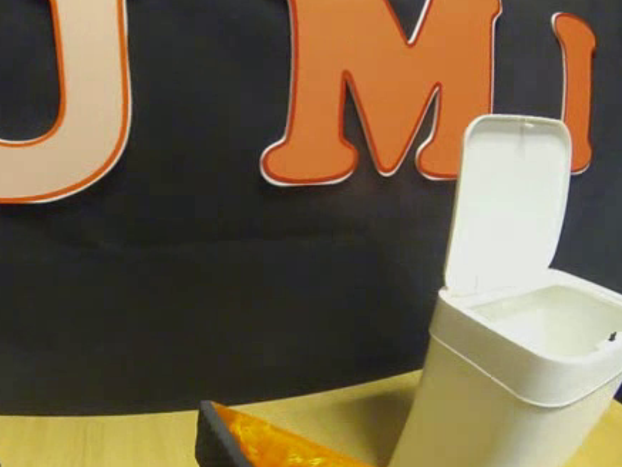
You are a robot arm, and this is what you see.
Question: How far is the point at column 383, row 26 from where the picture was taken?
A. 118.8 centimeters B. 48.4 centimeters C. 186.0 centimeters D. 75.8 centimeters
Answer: B. 48.4 centimeters

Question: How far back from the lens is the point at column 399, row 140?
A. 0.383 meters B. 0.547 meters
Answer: B. 0.547 meters

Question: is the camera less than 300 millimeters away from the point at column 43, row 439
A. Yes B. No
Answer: B. No

